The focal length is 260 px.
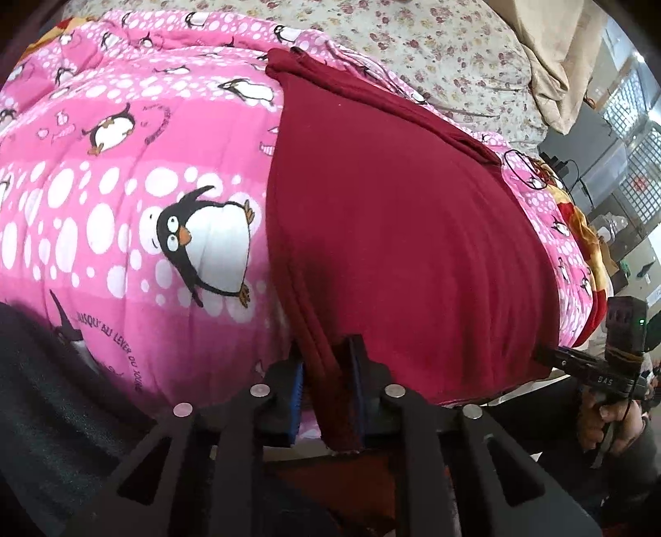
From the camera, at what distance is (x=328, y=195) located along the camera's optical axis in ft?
0.436

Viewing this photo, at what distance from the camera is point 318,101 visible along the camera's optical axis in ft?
0.616

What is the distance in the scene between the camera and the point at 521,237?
23.9 centimetres

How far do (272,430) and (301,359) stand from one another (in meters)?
0.036

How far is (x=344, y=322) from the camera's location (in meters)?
0.115

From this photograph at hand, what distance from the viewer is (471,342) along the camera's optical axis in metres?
0.143

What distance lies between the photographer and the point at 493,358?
0.154 metres

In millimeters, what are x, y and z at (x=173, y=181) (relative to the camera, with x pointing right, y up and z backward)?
(-78, 44, -104)

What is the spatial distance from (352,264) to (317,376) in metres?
0.056

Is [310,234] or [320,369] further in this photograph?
[310,234]

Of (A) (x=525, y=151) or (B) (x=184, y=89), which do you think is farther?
(A) (x=525, y=151)

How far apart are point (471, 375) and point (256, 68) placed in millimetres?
378

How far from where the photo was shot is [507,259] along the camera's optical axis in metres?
0.197

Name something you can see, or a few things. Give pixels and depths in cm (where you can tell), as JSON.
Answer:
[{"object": "cream floral bedsheet", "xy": [433, 46]}, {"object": "pink penguin-print quilt", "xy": [125, 184], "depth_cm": 9.2}]

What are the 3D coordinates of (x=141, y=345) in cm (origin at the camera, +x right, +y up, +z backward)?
(-8.0, -3.2, -8.2)

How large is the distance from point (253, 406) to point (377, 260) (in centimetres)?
9.3

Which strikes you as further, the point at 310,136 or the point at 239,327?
the point at 310,136

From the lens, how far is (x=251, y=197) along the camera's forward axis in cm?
11.6
